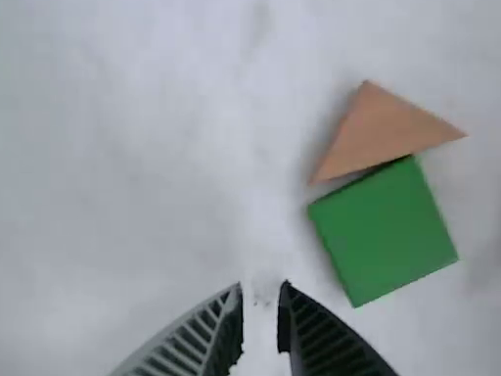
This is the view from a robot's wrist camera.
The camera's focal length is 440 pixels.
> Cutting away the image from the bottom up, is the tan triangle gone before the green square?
no
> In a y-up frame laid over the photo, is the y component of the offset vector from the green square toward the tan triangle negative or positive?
positive
